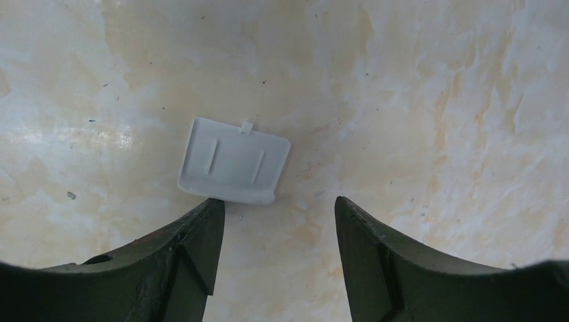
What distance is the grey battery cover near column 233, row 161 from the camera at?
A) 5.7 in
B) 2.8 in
A)
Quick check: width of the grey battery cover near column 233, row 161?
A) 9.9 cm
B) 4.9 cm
B)
